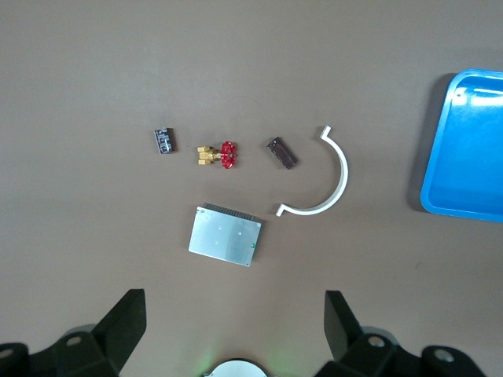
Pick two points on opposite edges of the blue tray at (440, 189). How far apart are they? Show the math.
Actual span ≈ 26.0 cm
Opposite edges: (456, 74), (456, 216)
Span in the image = 216 − 74 = 142 px
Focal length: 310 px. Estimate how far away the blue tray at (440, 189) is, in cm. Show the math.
Distance from the camera = focal length × actual span / span in the image = 310 × 26.0 / 142 = 56.8 cm
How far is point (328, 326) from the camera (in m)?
0.141
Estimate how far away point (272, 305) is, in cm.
68.1
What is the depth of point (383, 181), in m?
0.604
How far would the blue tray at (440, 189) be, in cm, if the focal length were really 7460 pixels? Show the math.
Distance from the camera = focal length × actual span / span in the image = 7460 × 26.0 / 142 = 1365.9 cm
